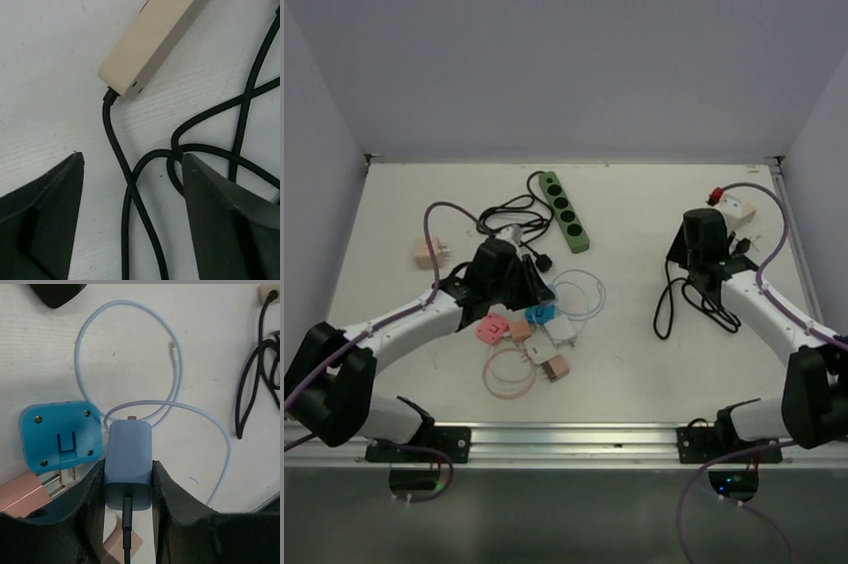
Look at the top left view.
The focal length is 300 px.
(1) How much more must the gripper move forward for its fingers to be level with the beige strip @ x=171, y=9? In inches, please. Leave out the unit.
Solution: 4.9
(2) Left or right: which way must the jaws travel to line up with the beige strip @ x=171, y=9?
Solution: right
